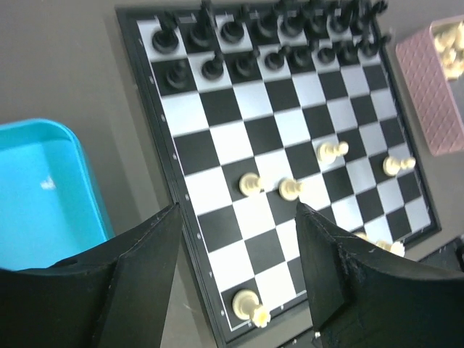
<question>Would a person facing the camera need to reach to their right to get the blue tray at column 54, row 217?</question>
<answer>yes</answer>
<question>Is the white pawn at column 392, row 164 inside a full-height crop that spans from the image's right edge to the gripper?</question>
<answer>yes</answer>
<question>In the picture, is moving to the white pawn at column 392, row 164 from the centre a move towards or away from the left edge?</question>
<answer>away from</answer>
